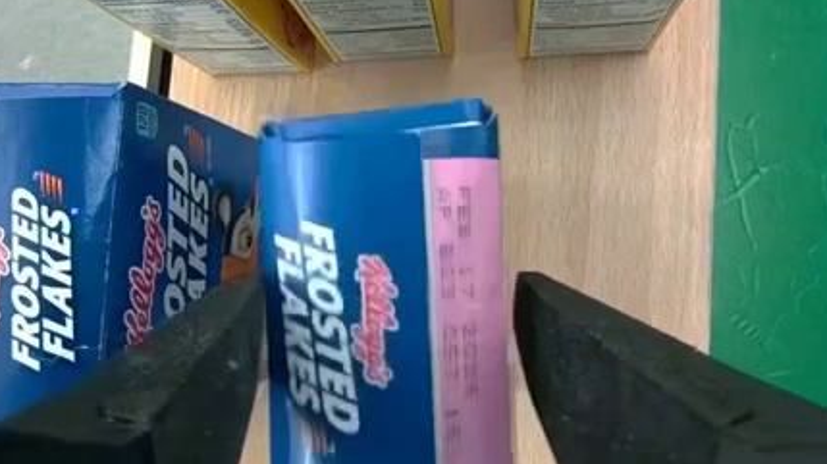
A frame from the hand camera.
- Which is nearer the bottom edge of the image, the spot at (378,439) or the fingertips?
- The spot at (378,439)
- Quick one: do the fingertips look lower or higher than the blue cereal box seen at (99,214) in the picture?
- Lower
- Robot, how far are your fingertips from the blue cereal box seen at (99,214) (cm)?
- Roughly 5.5 centimetres
